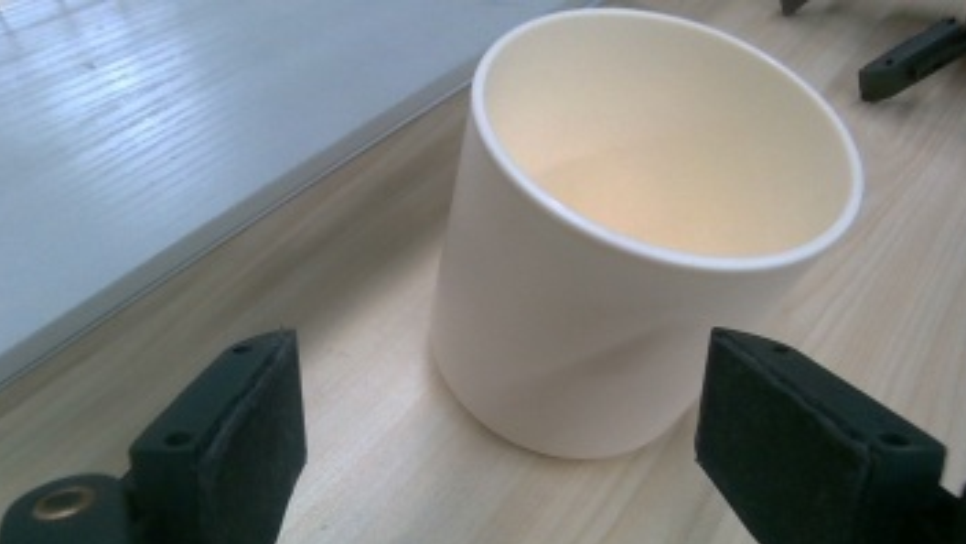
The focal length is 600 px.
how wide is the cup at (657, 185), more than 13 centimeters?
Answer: nope
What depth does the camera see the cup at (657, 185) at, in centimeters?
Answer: roughly 17.7 centimeters
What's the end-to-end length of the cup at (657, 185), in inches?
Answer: roughly 4.4 inches
